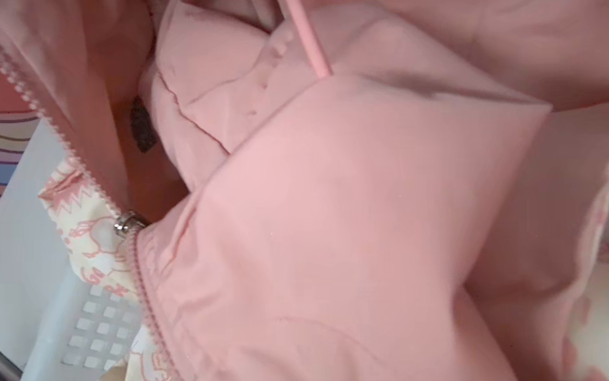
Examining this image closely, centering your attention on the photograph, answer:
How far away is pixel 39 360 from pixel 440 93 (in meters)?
0.285

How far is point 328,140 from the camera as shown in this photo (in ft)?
0.329

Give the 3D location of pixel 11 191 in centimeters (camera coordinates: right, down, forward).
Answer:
(-37.2, 0.1, 56.0)

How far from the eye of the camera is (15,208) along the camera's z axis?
54.3 centimetres

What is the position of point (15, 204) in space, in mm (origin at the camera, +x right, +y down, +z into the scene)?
(-358, 16, 546)

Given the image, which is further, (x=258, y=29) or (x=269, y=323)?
(x=258, y=29)

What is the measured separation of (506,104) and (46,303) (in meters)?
0.490

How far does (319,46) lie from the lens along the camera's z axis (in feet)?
0.392

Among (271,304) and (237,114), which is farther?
(237,114)

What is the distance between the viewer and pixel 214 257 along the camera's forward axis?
0.377 ft

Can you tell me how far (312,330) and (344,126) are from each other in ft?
0.143

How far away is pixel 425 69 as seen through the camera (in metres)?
0.115

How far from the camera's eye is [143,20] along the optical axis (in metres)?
0.197

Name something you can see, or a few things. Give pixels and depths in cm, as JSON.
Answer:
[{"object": "pink-and-cream jacket", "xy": [348, 209], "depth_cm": 9.6}]

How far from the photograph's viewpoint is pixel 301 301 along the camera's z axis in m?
0.100

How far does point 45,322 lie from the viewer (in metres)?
0.282

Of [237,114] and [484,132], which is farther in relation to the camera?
[237,114]

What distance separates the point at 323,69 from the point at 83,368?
25.9cm
